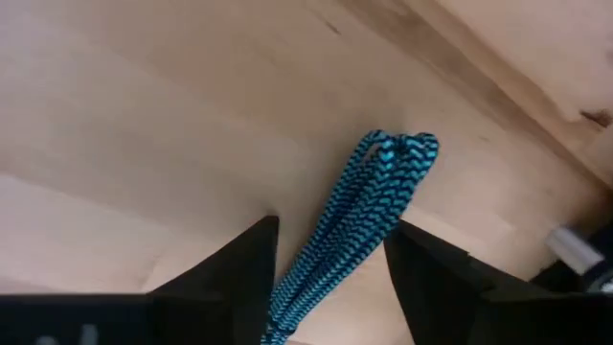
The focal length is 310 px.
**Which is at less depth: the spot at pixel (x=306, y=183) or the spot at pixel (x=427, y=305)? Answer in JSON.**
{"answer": "spot at pixel (x=427, y=305)"}

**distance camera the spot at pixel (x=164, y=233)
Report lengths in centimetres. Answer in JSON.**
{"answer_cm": 10.3}

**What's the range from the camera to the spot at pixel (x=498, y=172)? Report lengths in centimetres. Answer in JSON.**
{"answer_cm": 10.6}

